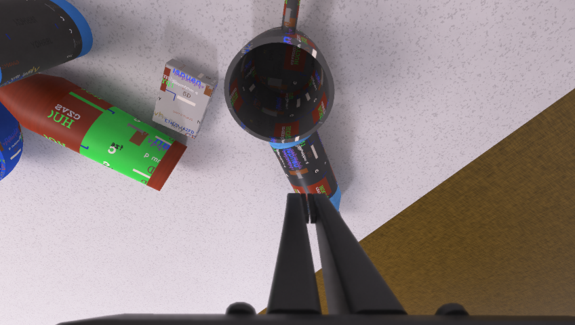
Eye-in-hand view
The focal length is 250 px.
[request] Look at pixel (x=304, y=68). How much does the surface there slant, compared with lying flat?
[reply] 0°.
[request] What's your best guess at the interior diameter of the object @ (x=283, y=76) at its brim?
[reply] 2.8 in.
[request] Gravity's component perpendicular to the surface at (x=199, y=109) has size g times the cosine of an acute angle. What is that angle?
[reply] 0°.
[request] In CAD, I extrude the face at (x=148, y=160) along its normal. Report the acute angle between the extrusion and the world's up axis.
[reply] 36°.
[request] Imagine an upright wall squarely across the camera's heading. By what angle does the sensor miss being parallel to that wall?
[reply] 53°.
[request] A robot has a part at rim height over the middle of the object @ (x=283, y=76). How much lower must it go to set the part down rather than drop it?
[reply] 3.2 in.
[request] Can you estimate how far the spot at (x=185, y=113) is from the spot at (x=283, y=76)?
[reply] 4.4 in.
